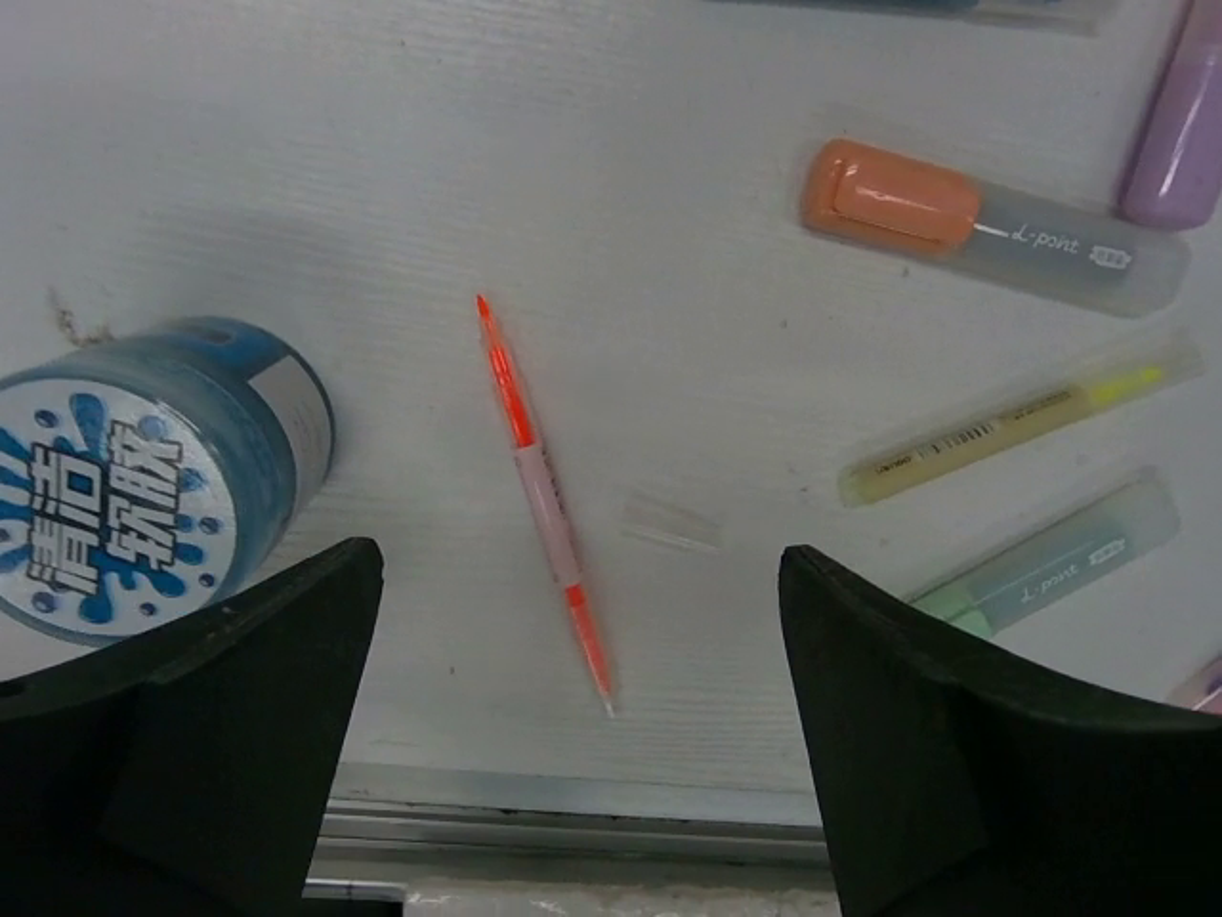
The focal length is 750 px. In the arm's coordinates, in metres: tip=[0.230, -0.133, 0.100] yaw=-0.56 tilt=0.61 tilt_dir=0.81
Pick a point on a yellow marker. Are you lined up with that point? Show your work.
Yellow marker: pixel (1131, 377)
Spot straight below the gripper: (548, 448)
Offset right in the image ≈ 0.186 m
Offset up in the image ≈ 0.020 m
Image right, in the arm's axes = (cos(yaw), sin(yaw)) = (cos(-0.56), sin(-0.56)) = (0.847, -0.531)
Image up, in the arm's axes = (-sin(yaw), cos(yaw)) = (0.531, 0.847)
Move = offset right · image right + offset up · image up = 0.186 · (0.847, -0.531) + 0.020 · (0.531, 0.847) = (0.168, -0.082) m
New position = tip + move = (0.230, -0.133) + (0.168, -0.082) = (0.398, -0.215) m
Distance to move = √(0.168² + (-0.082)²) = 0.187 m
Lined up (within 0.02 m)? 0.187 ≥ 0.02, so no
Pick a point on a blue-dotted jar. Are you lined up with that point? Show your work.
Blue-dotted jar: pixel (163, 453)
Spot straight below the gripper: (548, 448)
Offset right in the image ≈ -0.082 m
Offset up in the image ≈ 0.019 m
Image right, in the arm's axes = (cos(yaw), sin(yaw)) = (cos(-0.56), sin(-0.56)) = (0.847, -0.531)
Image up, in the arm's axes = (-sin(yaw), cos(yaw)) = (0.531, 0.847)
Move = offset right · image right + offset up · image up = -0.082 · (0.847, -0.531) + 0.019 · (0.531, 0.847) = (-0.059, 0.060) m
New position = tip + move = (0.230, -0.133) + (-0.059, 0.060) = (0.171, -0.073) m
Distance to move = √((-0.059)² + 0.060²) = 0.084 m
Lined up (within 0.02 m)? 0.084 ≥ 0.02, so no
